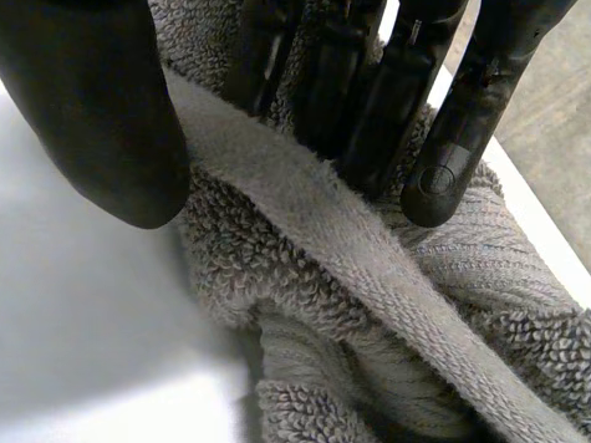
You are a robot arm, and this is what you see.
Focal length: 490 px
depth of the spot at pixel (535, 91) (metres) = 0.592
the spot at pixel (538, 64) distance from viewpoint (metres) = 0.591
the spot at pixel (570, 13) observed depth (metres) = 0.570
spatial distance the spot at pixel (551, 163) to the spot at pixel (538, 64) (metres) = 0.122
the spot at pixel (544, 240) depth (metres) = 0.528
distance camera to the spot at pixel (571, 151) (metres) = 0.568
